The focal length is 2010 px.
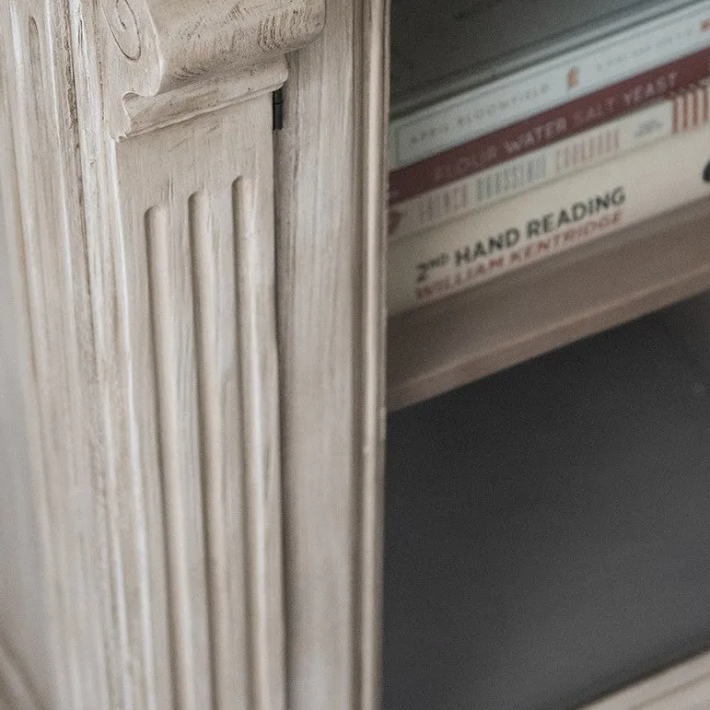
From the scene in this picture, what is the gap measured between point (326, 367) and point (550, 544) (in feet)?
0.76

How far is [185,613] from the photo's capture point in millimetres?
753

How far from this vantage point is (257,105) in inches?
24.5

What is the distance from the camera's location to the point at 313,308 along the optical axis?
0.70m

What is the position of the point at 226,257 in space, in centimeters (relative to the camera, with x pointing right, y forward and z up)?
(-4, 66, 3)

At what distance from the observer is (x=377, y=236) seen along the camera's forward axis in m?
0.71

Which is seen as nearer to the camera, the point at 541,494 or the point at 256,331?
the point at 256,331

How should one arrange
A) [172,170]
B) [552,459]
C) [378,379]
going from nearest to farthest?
[172,170], [378,379], [552,459]

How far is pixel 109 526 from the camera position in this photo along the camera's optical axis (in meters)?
0.72

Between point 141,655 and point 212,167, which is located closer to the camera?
point 212,167

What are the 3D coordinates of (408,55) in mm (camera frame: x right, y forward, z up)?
(19, 702, 105)

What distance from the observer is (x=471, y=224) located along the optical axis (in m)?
0.78

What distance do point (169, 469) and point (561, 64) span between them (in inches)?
8.6

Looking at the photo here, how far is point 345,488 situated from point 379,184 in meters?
0.13

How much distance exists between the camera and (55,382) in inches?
27.7

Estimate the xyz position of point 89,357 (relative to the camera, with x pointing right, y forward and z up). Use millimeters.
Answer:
(-89, 673, -1)

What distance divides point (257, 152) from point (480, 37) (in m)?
0.13

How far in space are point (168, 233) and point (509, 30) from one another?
177 millimetres

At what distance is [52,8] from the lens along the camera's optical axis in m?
0.58

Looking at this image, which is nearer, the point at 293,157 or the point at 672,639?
the point at 293,157

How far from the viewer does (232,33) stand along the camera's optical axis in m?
0.57

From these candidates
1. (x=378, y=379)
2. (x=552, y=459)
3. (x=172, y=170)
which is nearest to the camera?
(x=172, y=170)

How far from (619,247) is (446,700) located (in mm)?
224
